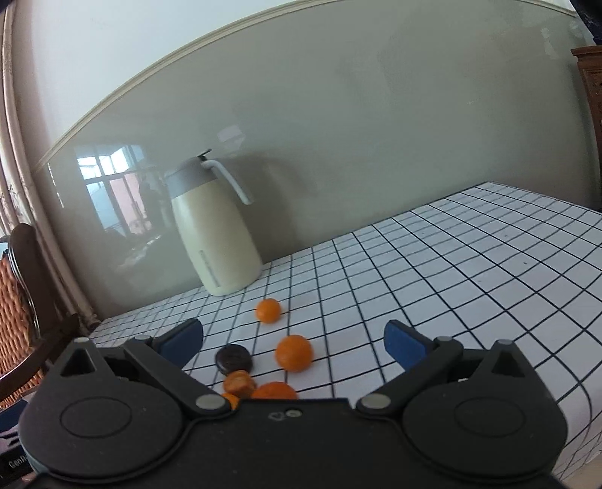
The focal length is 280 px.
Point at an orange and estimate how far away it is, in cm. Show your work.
Position in the image: (293, 350)
Edge pixels: (275, 353), (313, 353)
Size in pixels = 313 - 275 = 38 px
Actual size ~ 3.9 cm
Depth = focal length * actual size / size in pixels = 280 * 3.9 / 38 = 28.7 cm
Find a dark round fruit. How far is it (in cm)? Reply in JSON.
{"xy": [233, 357], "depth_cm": 30.0}
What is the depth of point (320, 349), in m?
0.299
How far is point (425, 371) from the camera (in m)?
0.067
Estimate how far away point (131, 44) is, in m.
0.500
